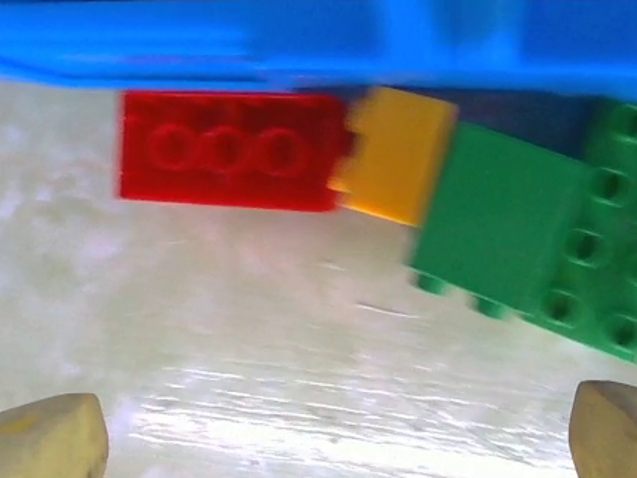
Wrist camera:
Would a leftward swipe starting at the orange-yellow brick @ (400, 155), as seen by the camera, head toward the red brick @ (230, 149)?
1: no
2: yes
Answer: 2
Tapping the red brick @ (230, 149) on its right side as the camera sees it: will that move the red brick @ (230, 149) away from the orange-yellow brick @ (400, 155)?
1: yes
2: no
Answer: 1
